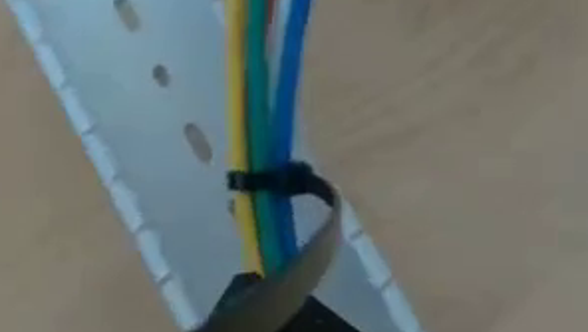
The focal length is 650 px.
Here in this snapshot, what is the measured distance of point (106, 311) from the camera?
20.0 centimetres

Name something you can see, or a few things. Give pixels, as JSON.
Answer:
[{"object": "cables", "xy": [257, 52]}]

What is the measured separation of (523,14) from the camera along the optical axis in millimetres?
217

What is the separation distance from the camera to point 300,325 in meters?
0.086

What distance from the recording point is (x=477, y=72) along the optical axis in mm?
213

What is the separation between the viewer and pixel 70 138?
0.682ft

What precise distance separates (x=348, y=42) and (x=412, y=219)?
0.060 metres

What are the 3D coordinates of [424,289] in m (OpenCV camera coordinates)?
(0.039, 0.038, 0.201)

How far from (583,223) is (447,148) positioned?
4.6 cm

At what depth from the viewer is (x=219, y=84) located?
8.35 inches

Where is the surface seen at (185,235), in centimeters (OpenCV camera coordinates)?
(-3.5, 2.2, 20.4)

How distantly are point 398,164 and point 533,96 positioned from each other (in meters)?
0.047

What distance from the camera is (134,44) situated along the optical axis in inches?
8.35

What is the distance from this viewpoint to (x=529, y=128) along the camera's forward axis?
21.1 centimetres

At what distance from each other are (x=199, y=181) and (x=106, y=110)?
4.0cm
